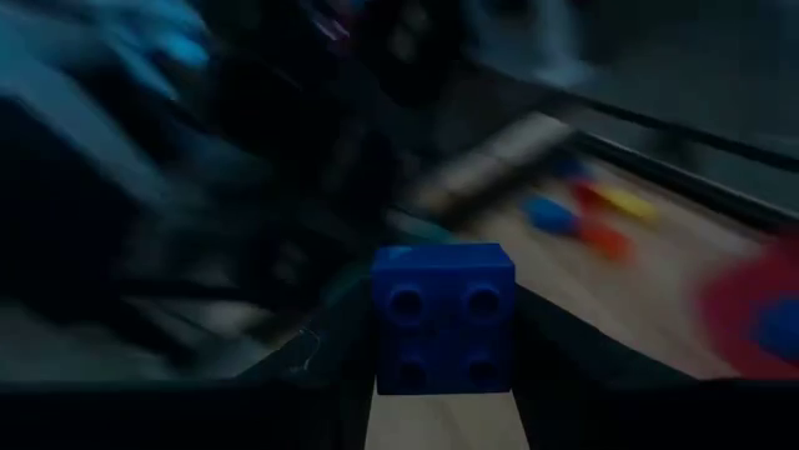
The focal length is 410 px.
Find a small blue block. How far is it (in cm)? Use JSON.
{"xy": [553, 219], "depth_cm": 54.3}
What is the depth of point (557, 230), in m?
0.55
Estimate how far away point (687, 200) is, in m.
0.50
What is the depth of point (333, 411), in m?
0.06
